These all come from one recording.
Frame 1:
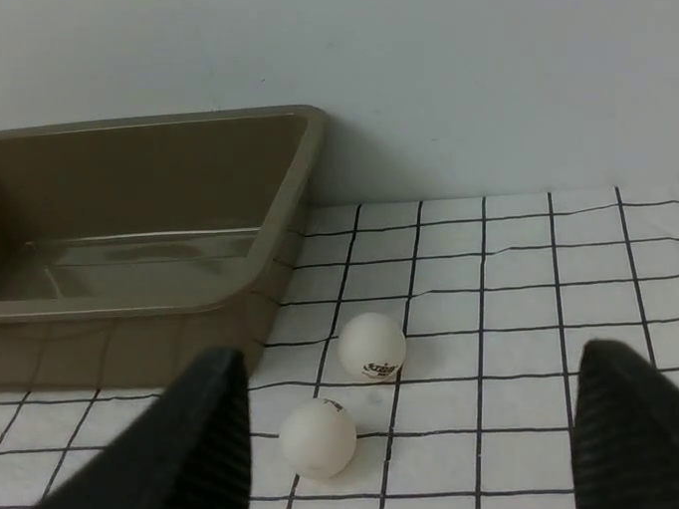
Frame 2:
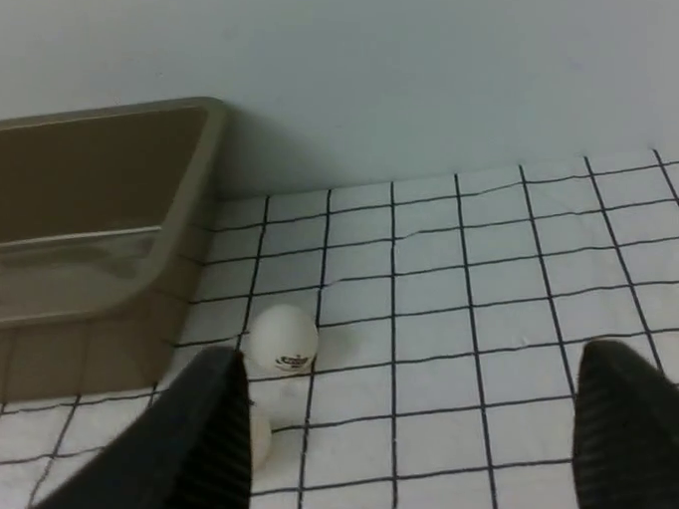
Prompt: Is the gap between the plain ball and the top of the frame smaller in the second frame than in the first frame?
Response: Yes.

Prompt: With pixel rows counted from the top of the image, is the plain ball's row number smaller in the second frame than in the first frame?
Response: Yes.

